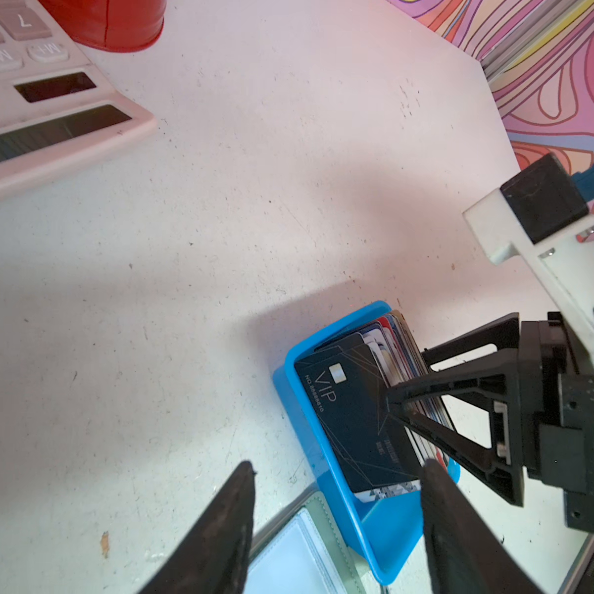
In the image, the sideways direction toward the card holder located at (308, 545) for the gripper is left.
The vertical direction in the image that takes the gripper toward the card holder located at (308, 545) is down.
